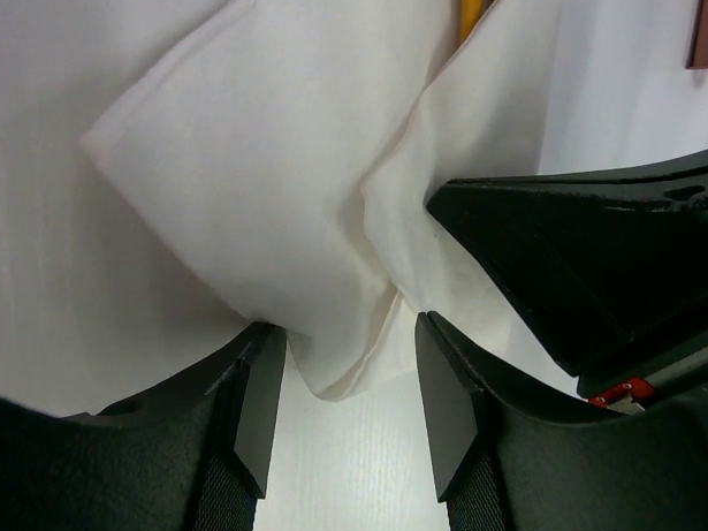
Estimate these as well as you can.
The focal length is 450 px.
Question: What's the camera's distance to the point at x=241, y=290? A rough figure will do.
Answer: 14cm or so.

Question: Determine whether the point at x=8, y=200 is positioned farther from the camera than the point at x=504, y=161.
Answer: no

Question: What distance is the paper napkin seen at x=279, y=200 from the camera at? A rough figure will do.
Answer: Around 14cm.

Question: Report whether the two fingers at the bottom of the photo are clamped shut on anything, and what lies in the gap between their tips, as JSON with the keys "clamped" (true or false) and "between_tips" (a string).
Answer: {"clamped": false, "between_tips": "white cloth"}

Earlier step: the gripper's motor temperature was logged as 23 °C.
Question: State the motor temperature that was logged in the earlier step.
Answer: 23 °C

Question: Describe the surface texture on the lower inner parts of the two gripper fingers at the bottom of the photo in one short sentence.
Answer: They have a fine ridged or mesh-like texture.

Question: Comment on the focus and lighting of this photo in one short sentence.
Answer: The photo is slightly soft and dimly lit, with shadowed areas toward the left.

